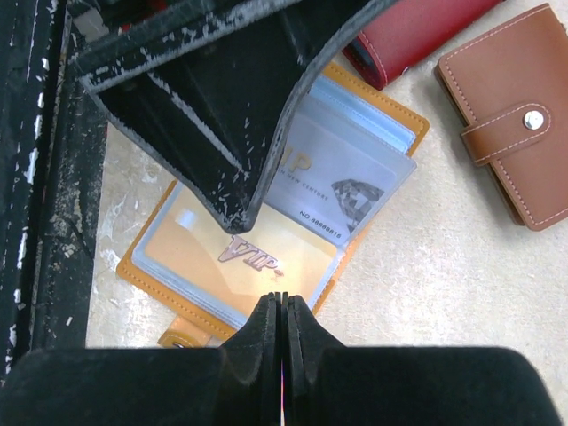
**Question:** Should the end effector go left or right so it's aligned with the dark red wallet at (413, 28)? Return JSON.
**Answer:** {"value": "right"}

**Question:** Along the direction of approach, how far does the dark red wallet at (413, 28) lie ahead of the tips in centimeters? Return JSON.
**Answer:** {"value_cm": 13.1}

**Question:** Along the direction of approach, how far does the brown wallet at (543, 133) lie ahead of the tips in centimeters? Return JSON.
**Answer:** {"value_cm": 8.6}

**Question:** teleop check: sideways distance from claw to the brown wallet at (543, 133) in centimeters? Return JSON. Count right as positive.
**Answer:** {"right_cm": 13.3}

